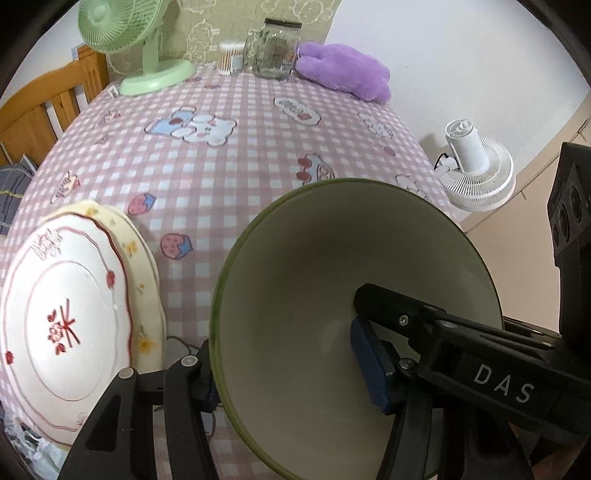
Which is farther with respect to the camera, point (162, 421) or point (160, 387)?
point (162, 421)

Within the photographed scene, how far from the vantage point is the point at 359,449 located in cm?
7.5

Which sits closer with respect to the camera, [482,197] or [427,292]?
[427,292]

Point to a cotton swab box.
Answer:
(231, 57)

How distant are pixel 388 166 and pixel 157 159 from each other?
12.41 inches

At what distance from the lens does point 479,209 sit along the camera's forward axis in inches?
19.30

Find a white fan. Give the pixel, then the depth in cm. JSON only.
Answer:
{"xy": [477, 166], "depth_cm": 46.0}

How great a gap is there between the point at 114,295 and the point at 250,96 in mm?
358

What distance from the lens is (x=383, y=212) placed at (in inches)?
4.12

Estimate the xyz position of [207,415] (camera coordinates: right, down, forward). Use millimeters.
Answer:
(-67, 117, 128)

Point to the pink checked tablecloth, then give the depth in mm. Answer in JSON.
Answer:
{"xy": [259, 155], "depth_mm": 245}

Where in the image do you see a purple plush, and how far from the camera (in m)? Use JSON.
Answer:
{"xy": [344, 70], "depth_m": 0.345}

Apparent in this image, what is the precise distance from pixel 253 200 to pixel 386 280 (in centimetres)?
14.9

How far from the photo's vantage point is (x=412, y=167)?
32.7 centimetres

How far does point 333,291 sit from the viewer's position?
0.121 m

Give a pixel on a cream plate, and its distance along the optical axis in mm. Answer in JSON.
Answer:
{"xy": [144, 273], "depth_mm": 121}

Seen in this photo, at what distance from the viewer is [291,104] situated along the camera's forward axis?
0.318 meters

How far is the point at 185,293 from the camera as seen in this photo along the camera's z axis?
0.163m

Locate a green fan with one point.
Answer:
[148, 70]

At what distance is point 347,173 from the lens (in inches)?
10.59

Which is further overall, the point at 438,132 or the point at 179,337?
the point at 438,132

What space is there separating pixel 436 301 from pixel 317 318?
6.9cm

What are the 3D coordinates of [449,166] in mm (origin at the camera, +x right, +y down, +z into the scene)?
(451, -273, 527)
